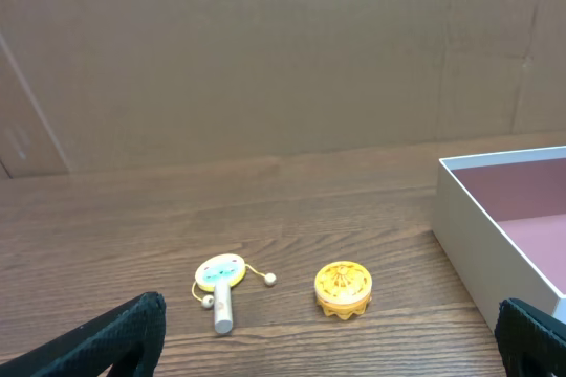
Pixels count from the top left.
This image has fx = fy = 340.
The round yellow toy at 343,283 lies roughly 21.5 centimeters from the fingertips.
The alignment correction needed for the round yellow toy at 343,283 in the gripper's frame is 1.0 centimeters right and 13.7 centimeters down.
